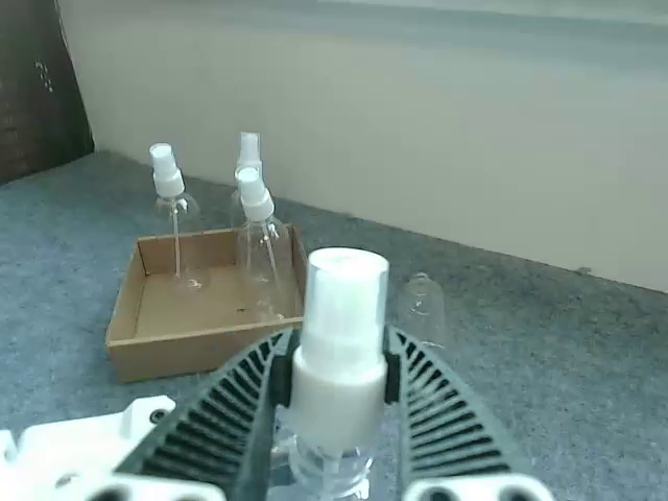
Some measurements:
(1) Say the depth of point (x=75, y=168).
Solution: 68.8 centimeters
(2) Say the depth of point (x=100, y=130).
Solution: 72.4 centimeters
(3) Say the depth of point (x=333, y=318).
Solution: 10.7 centimeters
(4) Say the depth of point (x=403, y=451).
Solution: 8.3 centimeters
